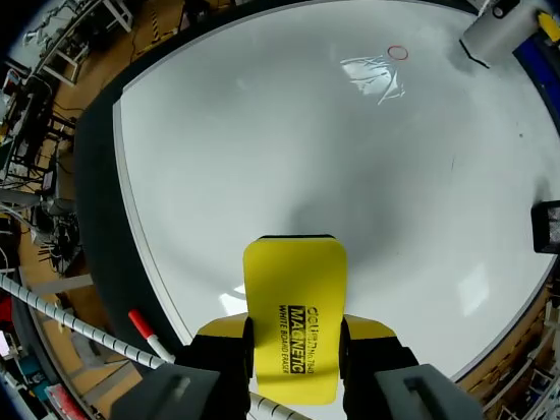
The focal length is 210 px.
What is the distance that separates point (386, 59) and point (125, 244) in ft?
1.242

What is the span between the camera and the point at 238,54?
0.209 meters

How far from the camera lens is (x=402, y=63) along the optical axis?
0.188 metres

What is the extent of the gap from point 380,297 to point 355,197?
0.094 metres

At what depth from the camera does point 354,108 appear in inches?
7.39

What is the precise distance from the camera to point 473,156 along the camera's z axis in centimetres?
16.9

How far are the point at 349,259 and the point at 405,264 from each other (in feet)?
0.184

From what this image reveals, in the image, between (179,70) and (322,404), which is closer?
(322,404)

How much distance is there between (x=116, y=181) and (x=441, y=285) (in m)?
0.387

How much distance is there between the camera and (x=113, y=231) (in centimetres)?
20.5

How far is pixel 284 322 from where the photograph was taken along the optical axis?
8.8cm

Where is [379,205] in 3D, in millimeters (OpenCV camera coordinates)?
(88, -5, 176)

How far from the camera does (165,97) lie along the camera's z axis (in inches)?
8.41

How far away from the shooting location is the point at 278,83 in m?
0.199

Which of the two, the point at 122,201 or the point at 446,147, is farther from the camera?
the point at 122,201

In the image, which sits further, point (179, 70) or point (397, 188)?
point (179, 70)

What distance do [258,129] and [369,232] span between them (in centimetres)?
13.9

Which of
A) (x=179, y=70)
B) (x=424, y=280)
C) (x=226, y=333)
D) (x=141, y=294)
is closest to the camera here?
(x=226, y=333)

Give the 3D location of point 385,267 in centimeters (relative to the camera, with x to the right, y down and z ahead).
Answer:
(9.4, 5.1, 17.0)

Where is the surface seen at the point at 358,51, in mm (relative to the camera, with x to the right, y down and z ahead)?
(90, -196, 195)

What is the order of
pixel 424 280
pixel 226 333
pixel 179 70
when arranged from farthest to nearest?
1. pixel 179 70
2. pixel 424 280
3. pixel 226 333

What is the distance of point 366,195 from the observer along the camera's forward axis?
17.9 cm

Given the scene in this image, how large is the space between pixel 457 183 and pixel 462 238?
0.194 feet
